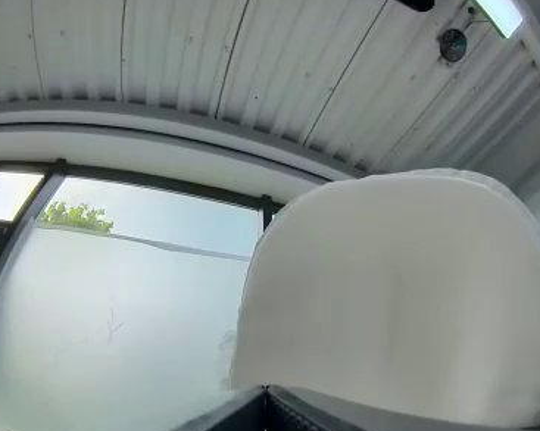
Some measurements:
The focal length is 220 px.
For the log: distance between the spot at pixel 206,253 and the spot at pixel 100,290?
[A] 2315 mm
[B] 1234 mm
[C] 4343 mm
[D] 657 mm

D

Please report the distance between the lens and the spot at pixel 206,253.
[A] 2072 mm
[B] 1350 mm

B

i need the depth for the spot at pixel 180,367
[A] 853 mm
[B] 89 mm
[C] 190 mm
[D] 402 mm

A

How much distance separates the camera from the spot at pixel 100,290?
[A] 2821 mm
[B] 959 mm
[C] 559 mm
[D] 1645 mm

B

From the camera's point of view, which is nearer: the spot at pixel 150,349 or the spot at pixel 112,102?
[A] the spot at pixel 150,349
[B] the spot at pixel 112,102

A

